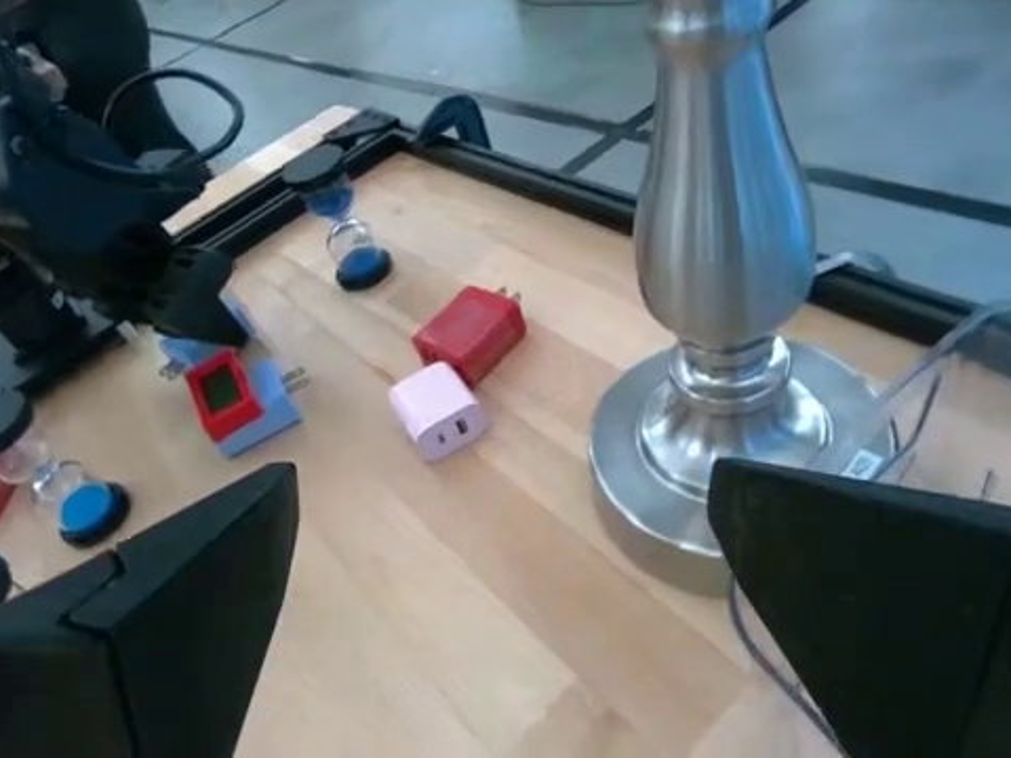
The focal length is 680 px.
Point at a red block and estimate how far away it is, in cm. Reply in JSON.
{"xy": [472, 333], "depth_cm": 41.2}
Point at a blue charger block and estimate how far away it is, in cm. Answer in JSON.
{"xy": [279, 417], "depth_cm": 43.3}
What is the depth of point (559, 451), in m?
0.364
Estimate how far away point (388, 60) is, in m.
3.308
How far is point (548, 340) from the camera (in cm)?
42.6
